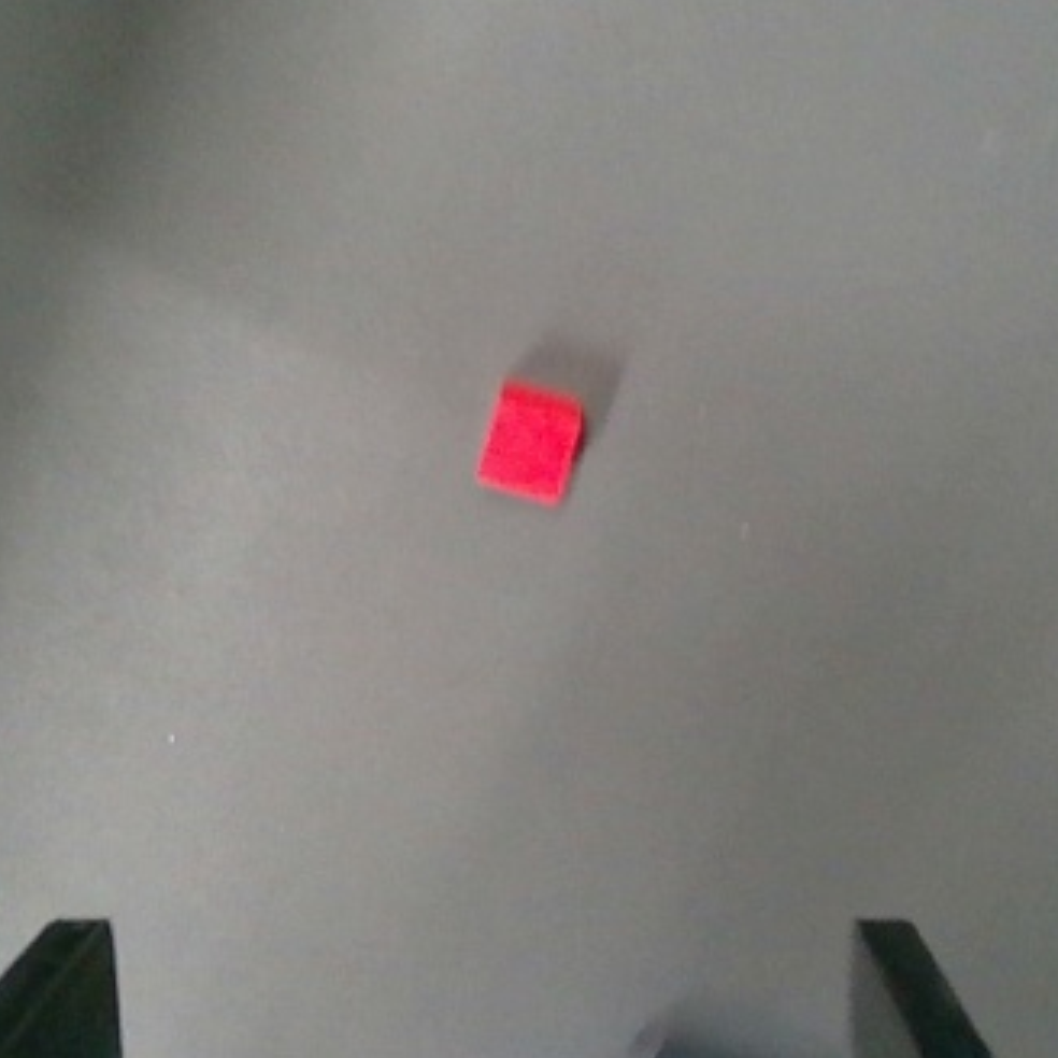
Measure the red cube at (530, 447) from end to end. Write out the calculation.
Real span ≈ 4.3 cm
Opposite edges: (517, 494), (547, 391)
Span in the image = √((547 - 517)² + (494 - 391)²) = 107 px
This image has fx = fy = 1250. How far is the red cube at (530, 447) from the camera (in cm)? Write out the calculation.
Depth = focal length × real span / span in the image = 1250 × 4.3 / 107 = 50.2 cm
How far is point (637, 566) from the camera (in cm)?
56.6
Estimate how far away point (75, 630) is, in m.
0.588
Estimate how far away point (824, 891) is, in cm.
62.4
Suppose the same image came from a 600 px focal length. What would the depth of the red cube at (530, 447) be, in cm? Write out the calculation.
Depth = focal length × real span / span in the image = 600 × 4.3 / 107 = 24.1 cm
